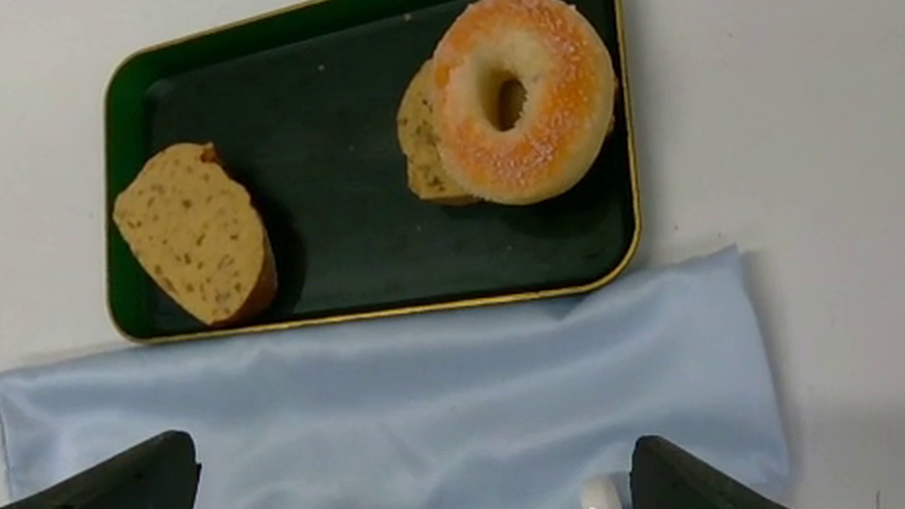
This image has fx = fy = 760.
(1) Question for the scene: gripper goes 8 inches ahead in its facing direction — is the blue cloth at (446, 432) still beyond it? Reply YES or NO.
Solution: NO
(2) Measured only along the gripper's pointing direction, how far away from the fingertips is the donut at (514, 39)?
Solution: Along the tool axis, the donut at (514, 39) sits beyond the tool tip by 9.3 inches.
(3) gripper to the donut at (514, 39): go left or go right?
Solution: For alignment with the donut at (514, 39), the direction of travel is right.
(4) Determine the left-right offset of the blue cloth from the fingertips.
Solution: Measured sideways from the fingers, the position of the blue cloth is 0.3 inches to the right.
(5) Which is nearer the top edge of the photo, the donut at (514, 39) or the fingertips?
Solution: The donut at (514, 39) is nearer the top of the photo than the fingertips.
